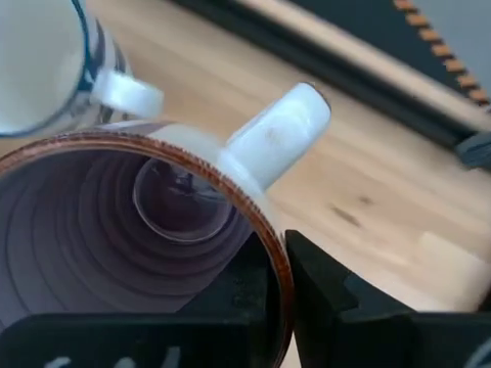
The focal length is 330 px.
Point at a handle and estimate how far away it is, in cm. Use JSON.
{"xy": [123, 92], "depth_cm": 17.4}
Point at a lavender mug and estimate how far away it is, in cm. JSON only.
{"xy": [61, 241], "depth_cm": 11.6}
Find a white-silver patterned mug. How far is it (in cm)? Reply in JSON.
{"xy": [28, 72], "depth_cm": 16.7}
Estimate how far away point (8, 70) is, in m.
0.17
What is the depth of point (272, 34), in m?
0.25
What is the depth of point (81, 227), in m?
0.12
